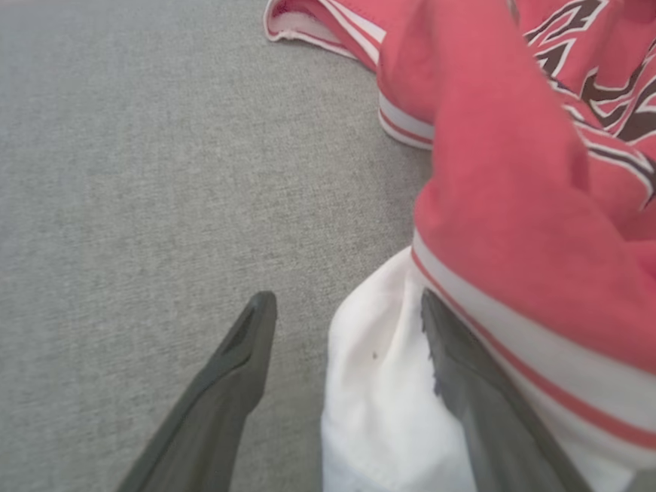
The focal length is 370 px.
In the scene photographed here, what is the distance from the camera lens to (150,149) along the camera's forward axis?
153 mm

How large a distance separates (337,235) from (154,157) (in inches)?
3.20

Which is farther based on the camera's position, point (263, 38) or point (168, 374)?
point (263, 38)

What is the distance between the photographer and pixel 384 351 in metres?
0.097

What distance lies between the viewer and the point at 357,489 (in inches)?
3.28

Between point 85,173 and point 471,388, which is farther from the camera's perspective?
point 85,173

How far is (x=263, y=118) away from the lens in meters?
0.164

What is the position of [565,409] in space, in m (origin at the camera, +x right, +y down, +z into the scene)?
(0.049, 0.034, 0.071)

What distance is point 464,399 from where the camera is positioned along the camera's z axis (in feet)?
0.238

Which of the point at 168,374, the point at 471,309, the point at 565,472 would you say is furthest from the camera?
the point at 168,374

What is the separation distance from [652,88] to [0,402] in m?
0.236

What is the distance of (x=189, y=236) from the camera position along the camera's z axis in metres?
0.130

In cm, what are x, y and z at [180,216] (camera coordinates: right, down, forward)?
(-5.2, -1.0, 13.4)

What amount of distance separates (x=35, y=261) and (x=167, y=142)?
0.065 meters

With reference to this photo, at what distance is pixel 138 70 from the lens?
0.187 metres

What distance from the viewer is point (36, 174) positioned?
14.6 centimetres

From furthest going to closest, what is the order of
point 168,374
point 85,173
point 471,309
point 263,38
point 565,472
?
point 263,38, point 85,173, point 168,374, point 471,309, point 565,472

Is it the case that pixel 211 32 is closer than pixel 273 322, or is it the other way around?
pixel 273 322

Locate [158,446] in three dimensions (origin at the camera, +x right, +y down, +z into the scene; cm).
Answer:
(-2.8, 3.4, 6.0)

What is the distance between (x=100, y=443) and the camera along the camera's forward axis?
9.5 cm

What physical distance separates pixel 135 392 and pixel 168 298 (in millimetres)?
29

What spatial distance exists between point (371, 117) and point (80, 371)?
5.62 inches

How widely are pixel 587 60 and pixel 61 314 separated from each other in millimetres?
226
